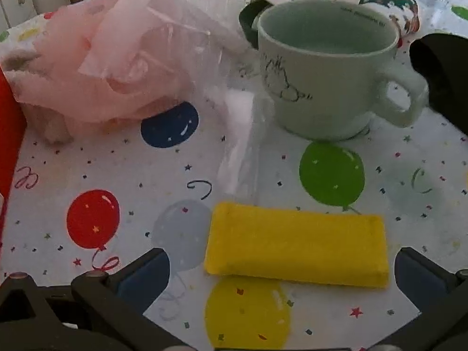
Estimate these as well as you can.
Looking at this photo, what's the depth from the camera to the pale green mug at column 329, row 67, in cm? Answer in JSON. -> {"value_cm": 17.7}
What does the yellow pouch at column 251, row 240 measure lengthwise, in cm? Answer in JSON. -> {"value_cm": 8.9}
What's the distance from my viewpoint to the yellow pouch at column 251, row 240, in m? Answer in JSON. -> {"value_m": 0.169}
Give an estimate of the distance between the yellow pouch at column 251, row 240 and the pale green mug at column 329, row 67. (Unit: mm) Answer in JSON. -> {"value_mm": 96}
